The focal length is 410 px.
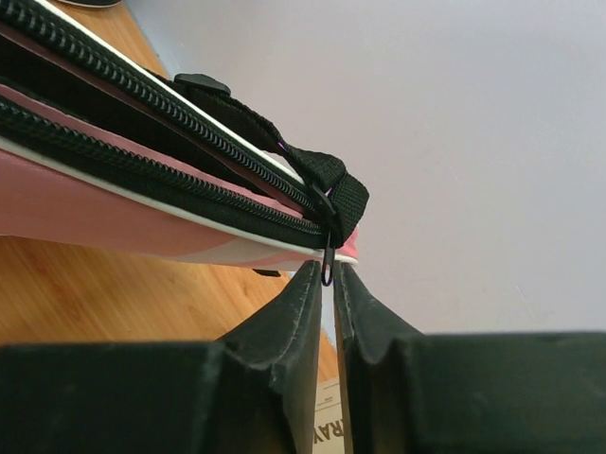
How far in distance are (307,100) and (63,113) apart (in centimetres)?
41.9

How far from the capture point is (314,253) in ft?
0.480

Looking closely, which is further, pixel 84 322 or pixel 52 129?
pixel 84 322

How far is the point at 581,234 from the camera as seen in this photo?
0.415m

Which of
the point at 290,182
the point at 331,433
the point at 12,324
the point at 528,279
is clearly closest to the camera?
the point at 290,182

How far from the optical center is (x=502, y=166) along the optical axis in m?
0.427

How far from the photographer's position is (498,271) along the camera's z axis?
455 millimetres

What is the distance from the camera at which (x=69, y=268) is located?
0.979ft

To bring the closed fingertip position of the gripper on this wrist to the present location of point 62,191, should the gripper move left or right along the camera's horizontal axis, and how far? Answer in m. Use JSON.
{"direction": "left", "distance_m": 0.059}

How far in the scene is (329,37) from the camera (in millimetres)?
459

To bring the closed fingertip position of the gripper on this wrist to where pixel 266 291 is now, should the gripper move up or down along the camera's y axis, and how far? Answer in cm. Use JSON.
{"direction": "down", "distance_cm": 5.7}

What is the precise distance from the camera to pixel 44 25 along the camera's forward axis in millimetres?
77

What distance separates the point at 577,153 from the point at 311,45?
312mm

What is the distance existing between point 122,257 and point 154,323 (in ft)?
0.195

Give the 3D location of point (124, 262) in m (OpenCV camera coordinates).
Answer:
(-0.143, 0.029, 0.338)

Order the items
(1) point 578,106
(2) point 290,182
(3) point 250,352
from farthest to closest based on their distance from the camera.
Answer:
(1) point 578,106 → (2) point 290,182 → (3) point 250,352

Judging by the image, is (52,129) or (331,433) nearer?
(52,129)

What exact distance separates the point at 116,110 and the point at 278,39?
0.432 meters

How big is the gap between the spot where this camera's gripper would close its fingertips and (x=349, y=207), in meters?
0.027

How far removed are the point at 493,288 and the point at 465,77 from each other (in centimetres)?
24.2

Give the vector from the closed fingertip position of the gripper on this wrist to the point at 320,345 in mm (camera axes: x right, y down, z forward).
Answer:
(18, 130, 355)

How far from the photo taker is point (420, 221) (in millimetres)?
472

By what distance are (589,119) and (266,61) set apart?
0.361 meters

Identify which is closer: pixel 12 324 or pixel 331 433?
pixel 12 324

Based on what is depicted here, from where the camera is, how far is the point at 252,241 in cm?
13.1

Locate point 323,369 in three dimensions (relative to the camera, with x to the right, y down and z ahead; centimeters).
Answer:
(2.5, 16.9, 48.3)

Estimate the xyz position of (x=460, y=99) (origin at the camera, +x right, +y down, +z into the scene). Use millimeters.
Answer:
(171, -138, 425)
